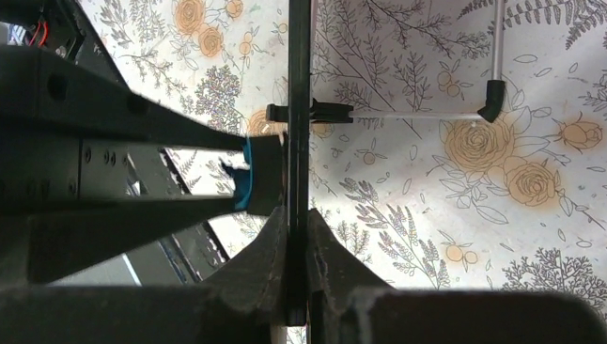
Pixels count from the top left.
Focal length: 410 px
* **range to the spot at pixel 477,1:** 10 in
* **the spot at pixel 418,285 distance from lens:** 12 in
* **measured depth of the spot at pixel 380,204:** 12 in
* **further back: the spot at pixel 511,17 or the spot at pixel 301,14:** the spot at pixel 511,17
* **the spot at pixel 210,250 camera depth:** 16 in
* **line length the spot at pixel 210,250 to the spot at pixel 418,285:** 8 in
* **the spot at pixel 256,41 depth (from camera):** 14 in
